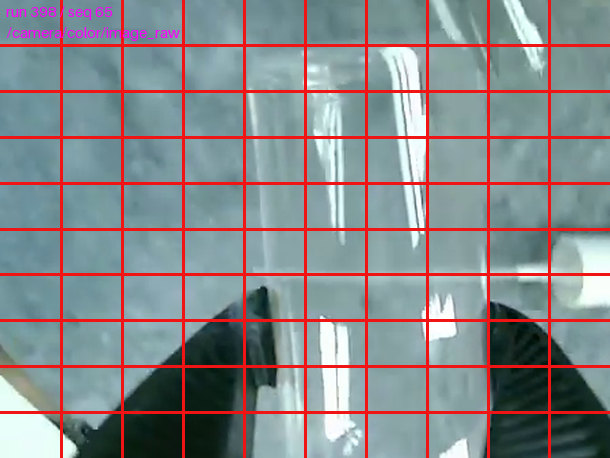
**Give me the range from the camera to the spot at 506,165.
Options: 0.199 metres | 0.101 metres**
0.199 metres

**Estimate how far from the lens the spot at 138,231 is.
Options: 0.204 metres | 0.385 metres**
0.204 metres

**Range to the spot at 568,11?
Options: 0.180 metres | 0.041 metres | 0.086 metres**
0.180 metres

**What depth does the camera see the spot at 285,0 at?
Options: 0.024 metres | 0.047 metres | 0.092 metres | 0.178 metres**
0.178 metres

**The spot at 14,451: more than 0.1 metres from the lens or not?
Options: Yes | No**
Yes

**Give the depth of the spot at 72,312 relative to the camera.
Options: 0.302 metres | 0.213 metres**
0.213 metres

